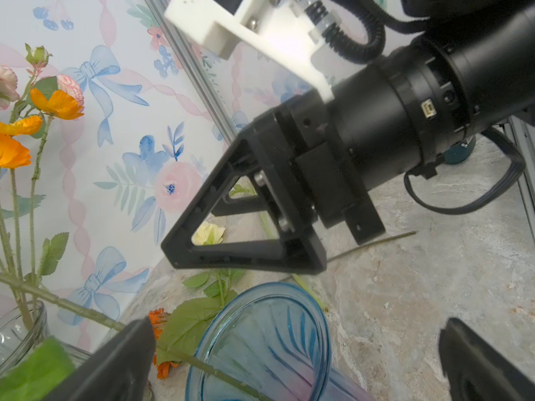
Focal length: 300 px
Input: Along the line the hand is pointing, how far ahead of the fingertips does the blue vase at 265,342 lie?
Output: 84 mm.
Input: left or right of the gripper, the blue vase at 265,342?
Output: Left.
